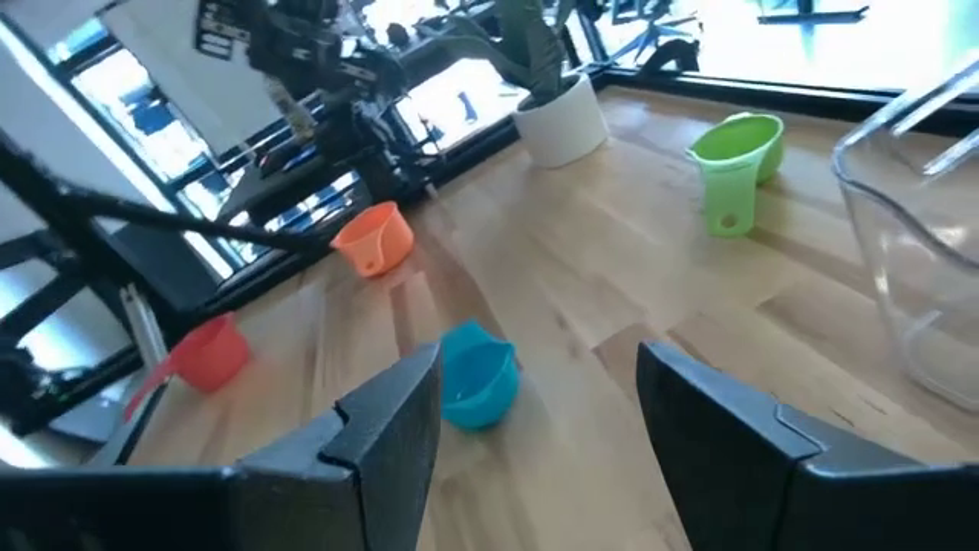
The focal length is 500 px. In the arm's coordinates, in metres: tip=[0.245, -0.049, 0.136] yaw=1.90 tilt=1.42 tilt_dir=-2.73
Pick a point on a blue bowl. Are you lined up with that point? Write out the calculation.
Blue bowl: pixel (478, 406)
Where the gripper would land if it went straight down: below the picture
Offset right in the picture ~ -0.083 m
Offset up in the picture ~ 0.125 m
Picture right, in the arm's axes = (cos(yaw), sin(yaw)) = (cos(1.90), sin(1.90)) = (-0.323, 0.946)
Picture up, in the arm's axes = (-sin(yaw), cos(yaw)) = (-0.946, -0.323)
Move = offset right * picture right + offset up * picture up = -0.083 * (-0.323, 0.946) + 0.125 * (-0.946, -0.323) = (-0.091, -0.119) m
New position = tip + move = (0.245, -0.049) + (-0.091, -0.119) = (0.154, -0.168) m
Length of the move = sqrt((-0.091)**2 + (-0.119)**2) = 0.150 m
Lined up (within 0.02 m)? 0.150 >= 0.02, so no
